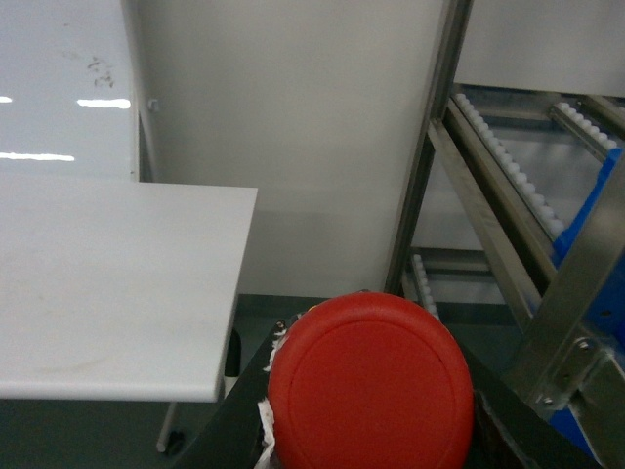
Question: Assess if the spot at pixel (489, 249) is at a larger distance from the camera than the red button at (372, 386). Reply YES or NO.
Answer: YES

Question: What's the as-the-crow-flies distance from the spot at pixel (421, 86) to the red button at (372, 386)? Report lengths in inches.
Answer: 43.8

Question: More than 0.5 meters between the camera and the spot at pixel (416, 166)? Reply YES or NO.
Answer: YES

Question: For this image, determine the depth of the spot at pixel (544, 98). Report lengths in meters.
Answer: 1.092

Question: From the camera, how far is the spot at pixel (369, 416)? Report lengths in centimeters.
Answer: 6.6

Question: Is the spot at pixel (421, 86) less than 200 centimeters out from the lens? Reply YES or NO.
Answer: YES

